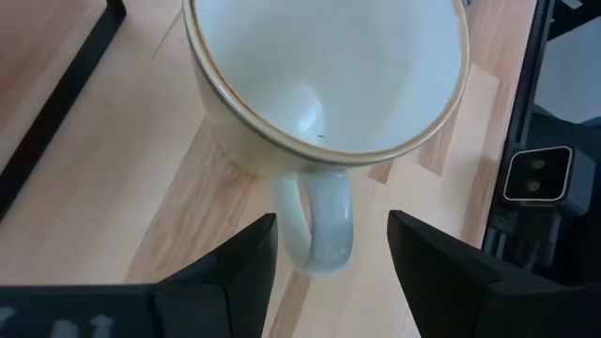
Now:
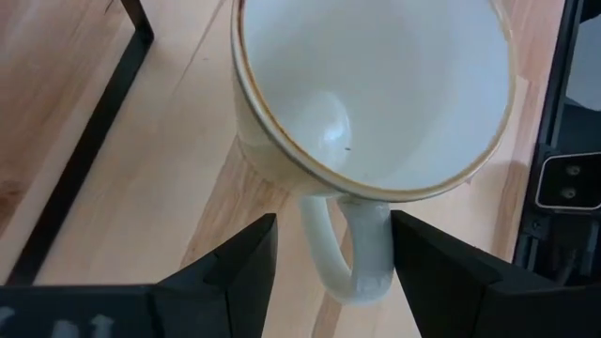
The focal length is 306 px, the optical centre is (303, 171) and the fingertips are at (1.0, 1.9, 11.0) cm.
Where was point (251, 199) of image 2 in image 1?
[217, 179]
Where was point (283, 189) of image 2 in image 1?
[249, 172]
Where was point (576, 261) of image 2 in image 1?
[539, 252]
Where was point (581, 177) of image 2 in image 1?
[545, 171]
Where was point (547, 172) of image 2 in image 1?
[515, 166]
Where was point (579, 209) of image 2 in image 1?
[542, 201]
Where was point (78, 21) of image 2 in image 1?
out of view
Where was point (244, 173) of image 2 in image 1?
[212, 153]
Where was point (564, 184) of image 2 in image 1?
[530, 177]
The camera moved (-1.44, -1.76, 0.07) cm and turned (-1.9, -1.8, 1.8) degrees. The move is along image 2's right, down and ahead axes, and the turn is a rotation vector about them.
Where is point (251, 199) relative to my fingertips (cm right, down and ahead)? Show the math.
Match in image 1: (217, 179)
Lens distortion: small
With the camera's turn undone = (217, 179) rotated by (1.9, 1.8, -1.8) degrees = (227, 171)
Disparity in y = 171 - 199 = -28 px
Pixels from centre = 171 - 171 = 0 px
Depth = (focal length × move down - pixels from centre × move ahead) / disparity = (306 × (-1.76) - 0 × 0.07) / (-28) = (-538.56 - 0) / (-28) = -538.56 / (-28) = 19.2 cm
Right of the camera = (x - centre x) × depth / focal length = (251 - 303) × 19.2 / 306 = -3.3 cm
Down from the camera = (y - centre y) × depth / focal length = (199 - 171) × 19.2 / 306 = 1.8 cm
Offset = (right, down, depth) - fingertips = (-3.3, 1.8, 19.2) - (1.0, 1.9, 11.0) = (-4.3, -0.1, 8.2) cm
Between the fingers? no
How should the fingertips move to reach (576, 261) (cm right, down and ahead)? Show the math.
Match in image 1: (539, 252)
Lens distortion: small
With the camera's turn undone = (539, 252) rotated by (1.9, 1.8, -1.8) degrees = (555, 235)
Disparity in y = 235 - 261 = -26 px
Pixels from centre = 235 - 171 = 64 px
Depth = (focal length × move down - pixels from centre × move ahead) / disparity = (306 × (-1.76) - 64 × 0.07) / (-26) = (-538.56 - 4.48) / (-26) = -543.04 / (-26) = 20.9 cm
Right of the camera ≈ 18.9 cm
Down from the camera ≈ 6.2 cm
Offset = (right, down, depth) - fingertips = (18.9, 6.2, 20.9) - (1.0, 1.9, 11.0) = (17.9, 4.3, 9.9) cm
Between the fingers? no
